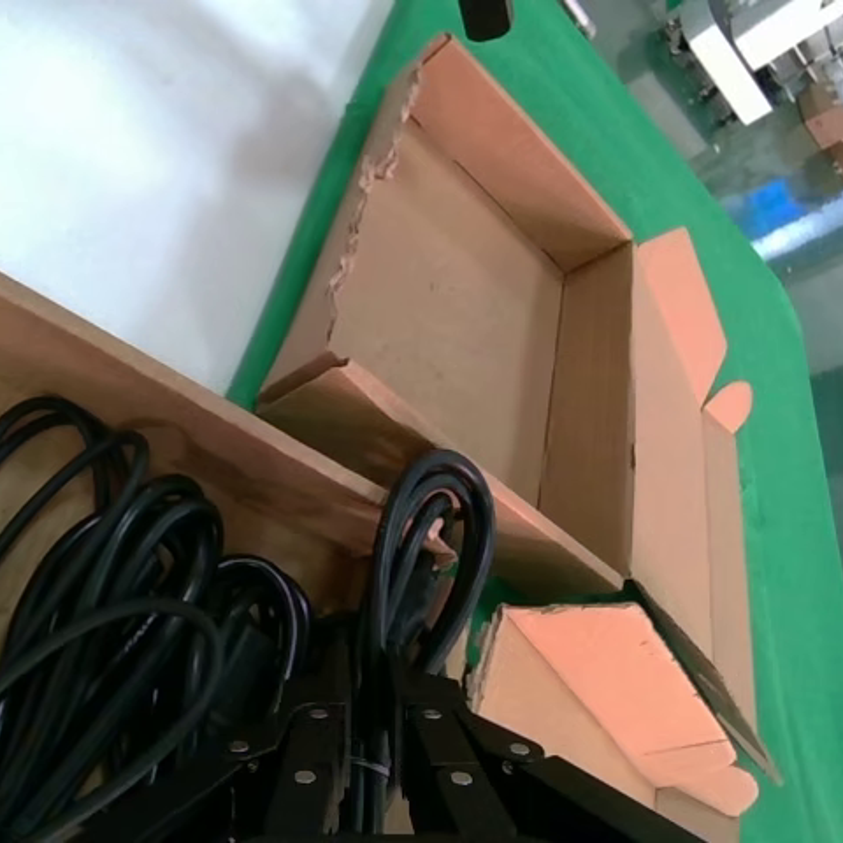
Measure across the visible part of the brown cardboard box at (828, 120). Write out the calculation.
True size ≈ 44.1 cm
Edges: (806, 89), (842, 141)
Size in the image = √((842 − 806)² + (141 − 89)²) = 63 px
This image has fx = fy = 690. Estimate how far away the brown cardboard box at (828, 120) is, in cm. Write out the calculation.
Distance = focal length × true size ÷ size in the image = 690 × 44.1 ÷ 63 = 483.0 cm
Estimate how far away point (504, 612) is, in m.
0.273
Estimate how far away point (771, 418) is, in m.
0.622
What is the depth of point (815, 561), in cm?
57.0
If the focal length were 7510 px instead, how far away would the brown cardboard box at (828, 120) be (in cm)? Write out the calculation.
Distance = focal length × true size ÷ size in the image = 7510 × 44.1 ÷ 63 = 5257.0 cm
